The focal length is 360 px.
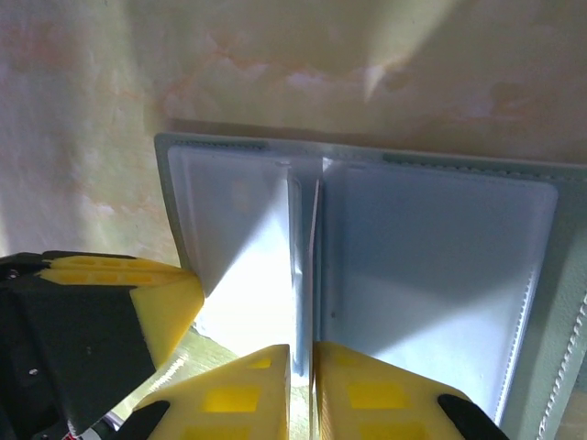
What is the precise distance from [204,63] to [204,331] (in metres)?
0.130

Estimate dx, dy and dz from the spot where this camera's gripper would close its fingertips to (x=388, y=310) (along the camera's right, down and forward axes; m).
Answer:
(0.030, -0.006, 0.030)

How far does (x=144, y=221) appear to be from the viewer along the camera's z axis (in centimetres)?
19.2

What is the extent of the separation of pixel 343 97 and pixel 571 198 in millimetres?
67

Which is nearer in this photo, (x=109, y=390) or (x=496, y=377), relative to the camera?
(x=496, y=377)

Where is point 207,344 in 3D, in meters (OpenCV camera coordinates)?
(-0.048, 0.067, 0.193)

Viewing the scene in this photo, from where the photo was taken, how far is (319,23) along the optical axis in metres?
0.110

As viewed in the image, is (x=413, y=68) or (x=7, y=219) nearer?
(x=413, y=68)

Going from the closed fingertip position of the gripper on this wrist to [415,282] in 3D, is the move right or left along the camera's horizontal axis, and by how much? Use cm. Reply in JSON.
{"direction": "right", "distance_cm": 3.6}

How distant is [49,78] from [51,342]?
0.157 m

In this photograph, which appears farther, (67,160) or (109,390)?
(67,160)

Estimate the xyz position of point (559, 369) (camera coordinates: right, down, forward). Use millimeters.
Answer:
(74, 42, 99)

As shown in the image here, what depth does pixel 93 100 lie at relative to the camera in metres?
0.185

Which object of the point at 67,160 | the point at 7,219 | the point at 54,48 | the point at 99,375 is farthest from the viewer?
the point at 7,219

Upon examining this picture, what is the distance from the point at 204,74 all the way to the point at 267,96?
0.032 metres

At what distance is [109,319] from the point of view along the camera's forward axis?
131 mm

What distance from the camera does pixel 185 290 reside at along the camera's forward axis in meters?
0.158

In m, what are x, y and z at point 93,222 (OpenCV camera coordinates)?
(-0.128, 0.001, 0.223)

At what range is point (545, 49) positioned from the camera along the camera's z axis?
83 mm

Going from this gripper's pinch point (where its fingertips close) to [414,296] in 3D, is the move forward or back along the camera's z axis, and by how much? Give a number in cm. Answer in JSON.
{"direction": "forward", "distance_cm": 2.3}

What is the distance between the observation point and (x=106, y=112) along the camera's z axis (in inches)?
7.15

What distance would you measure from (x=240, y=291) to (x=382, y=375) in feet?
0.309

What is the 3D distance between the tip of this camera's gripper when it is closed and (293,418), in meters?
0.100

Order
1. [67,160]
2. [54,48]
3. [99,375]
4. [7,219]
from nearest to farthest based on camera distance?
1. [99,375]
2. [54,48]
3. [67,160]
4. [7,219]

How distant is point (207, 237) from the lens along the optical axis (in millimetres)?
155

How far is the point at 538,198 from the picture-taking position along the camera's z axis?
0.089m

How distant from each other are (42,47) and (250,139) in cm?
15.2
